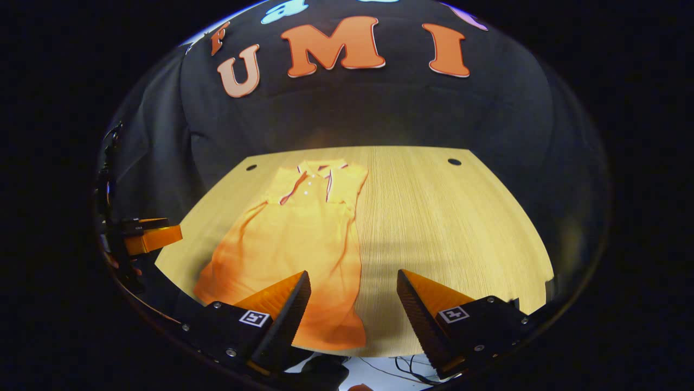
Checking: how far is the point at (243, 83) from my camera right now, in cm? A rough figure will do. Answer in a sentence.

I'd say 50 centimetres.

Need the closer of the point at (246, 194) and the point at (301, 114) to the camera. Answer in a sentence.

The point at (246, 194) is nearer the lens.

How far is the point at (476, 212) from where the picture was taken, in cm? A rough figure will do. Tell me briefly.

32 centimetres.

